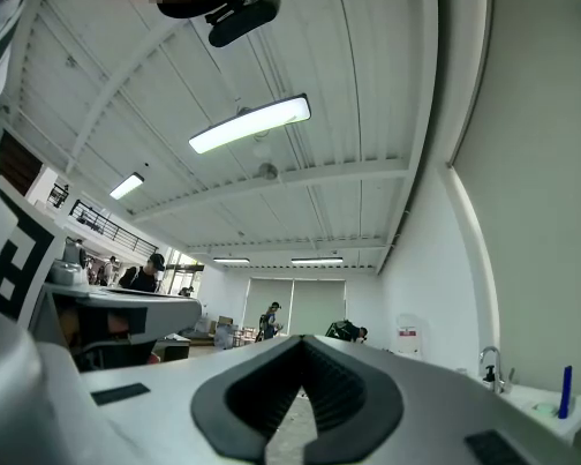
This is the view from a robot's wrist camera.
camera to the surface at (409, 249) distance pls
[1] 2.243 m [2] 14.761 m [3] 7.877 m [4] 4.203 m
1
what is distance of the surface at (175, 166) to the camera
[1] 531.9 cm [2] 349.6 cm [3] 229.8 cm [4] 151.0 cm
3
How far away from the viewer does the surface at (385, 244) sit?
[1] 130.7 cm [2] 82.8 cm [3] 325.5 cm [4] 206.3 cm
3
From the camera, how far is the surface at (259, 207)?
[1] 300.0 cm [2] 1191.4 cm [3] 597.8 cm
1
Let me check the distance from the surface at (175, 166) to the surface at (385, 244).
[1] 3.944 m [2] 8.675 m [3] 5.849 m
1
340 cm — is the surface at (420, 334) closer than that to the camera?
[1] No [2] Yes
2
